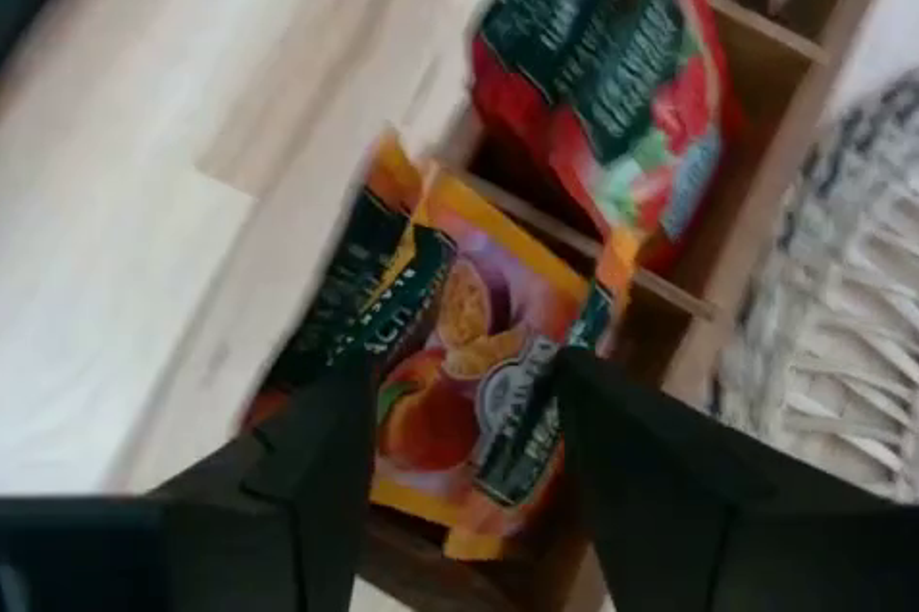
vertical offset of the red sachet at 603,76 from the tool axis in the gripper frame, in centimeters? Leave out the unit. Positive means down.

-4.9

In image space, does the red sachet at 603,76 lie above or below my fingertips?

above

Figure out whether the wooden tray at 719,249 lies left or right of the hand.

right

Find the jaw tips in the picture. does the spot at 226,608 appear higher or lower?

lower

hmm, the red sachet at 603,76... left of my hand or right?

right

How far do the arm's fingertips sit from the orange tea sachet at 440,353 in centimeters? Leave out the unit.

1.3

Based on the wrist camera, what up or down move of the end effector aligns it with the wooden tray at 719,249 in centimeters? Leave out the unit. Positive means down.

-0.9

